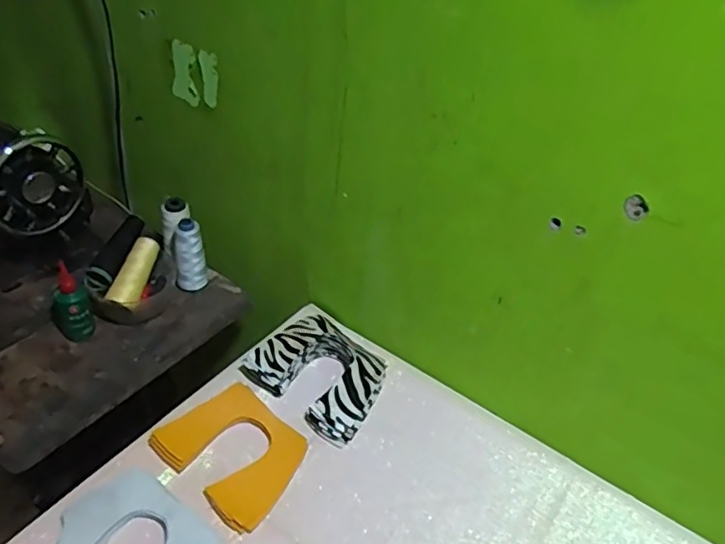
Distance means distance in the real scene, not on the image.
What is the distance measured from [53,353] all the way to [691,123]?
2.570 ft

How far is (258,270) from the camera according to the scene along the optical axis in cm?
93.3

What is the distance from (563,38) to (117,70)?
69.0cm

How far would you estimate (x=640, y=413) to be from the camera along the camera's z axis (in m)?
0.66

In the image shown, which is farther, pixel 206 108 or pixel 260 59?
pixel 206 108

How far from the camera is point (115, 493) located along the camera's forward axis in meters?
0.63

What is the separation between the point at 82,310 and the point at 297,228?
0.31 m

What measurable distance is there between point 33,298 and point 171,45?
0.41m

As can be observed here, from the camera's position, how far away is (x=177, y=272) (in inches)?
35.14

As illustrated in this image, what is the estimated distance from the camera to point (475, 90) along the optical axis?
0.59m

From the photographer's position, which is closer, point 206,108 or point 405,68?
point 405,68

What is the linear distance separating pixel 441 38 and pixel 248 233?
1.516 feet

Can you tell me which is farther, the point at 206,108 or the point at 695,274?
the point at 206,108

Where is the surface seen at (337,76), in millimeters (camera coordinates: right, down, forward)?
(-28, -219, 683)

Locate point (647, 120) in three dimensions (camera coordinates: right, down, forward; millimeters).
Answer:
(235, -125, 514)

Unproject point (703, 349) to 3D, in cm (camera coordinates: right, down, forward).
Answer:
(31.6, 7.2, 57.8)

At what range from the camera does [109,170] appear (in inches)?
43.93

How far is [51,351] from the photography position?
0.81 meters

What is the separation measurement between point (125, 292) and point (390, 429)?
1.332 feet

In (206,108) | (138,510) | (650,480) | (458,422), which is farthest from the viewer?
(206,108)

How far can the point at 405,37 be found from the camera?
0.61 meters

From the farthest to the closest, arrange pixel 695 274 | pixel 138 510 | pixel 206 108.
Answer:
pixel 206 108, pixel 138 510, pixel 695 274

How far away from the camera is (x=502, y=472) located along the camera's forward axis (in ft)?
2.37
